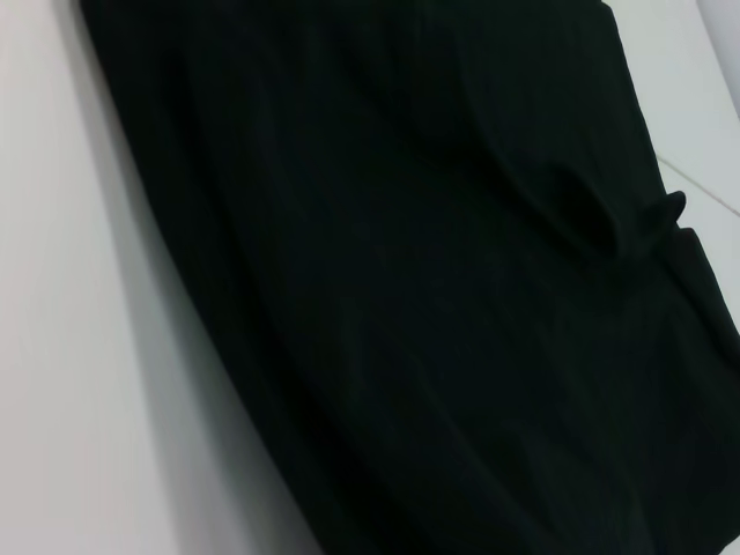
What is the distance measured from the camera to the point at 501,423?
287 millimetres

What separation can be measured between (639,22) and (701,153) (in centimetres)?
13.9

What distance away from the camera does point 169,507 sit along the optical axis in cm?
17.6

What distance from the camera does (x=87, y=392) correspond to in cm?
17.0

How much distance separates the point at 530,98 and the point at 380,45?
143mm

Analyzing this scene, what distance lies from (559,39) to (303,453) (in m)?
0.386

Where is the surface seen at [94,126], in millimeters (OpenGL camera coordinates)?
(-74, 43, -197)

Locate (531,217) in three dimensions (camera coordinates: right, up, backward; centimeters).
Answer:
(8.9, 3.3, -37.0)

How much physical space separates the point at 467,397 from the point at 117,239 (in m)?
0.151

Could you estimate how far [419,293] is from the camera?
0.912 ft

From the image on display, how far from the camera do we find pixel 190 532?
0.178 metres

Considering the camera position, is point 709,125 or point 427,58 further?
point 709,125

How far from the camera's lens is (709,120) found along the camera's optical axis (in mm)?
762

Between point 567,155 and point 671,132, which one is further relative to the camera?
point 671,132

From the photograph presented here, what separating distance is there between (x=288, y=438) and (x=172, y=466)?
0.121 feet

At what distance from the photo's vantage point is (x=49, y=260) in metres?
0.174

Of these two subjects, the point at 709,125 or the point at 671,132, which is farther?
the point at 709,125

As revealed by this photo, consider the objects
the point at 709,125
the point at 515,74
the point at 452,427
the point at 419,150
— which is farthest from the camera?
the point at 709,125

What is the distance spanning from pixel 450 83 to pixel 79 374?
9.26 inches

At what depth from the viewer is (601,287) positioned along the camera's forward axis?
0.407 meters

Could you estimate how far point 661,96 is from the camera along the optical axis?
0.652 m

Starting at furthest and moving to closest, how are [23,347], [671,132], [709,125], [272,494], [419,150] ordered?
1. [709,125]
2. [671,132]
3. [419,150]
4. [272,494]
5. [23,347]

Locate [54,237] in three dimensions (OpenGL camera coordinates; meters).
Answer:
(-0.077, 0.011, -0.177)
